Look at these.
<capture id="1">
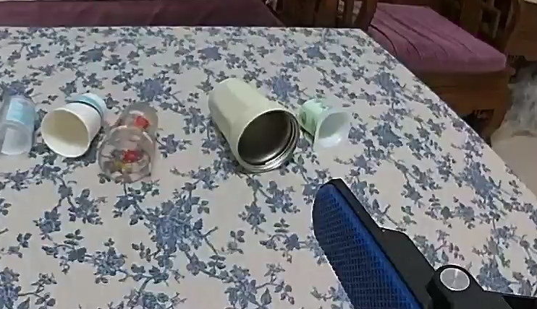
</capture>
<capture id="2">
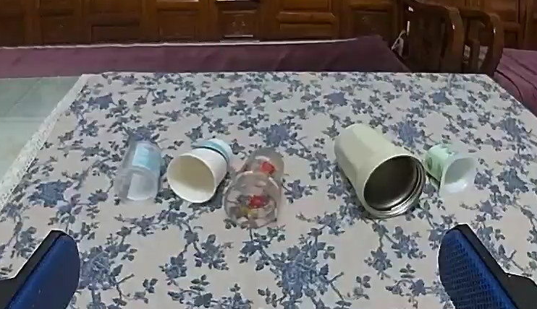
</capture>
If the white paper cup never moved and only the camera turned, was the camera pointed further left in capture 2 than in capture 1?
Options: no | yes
yes
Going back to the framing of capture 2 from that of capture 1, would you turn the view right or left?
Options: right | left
left
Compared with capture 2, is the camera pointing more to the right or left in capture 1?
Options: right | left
right
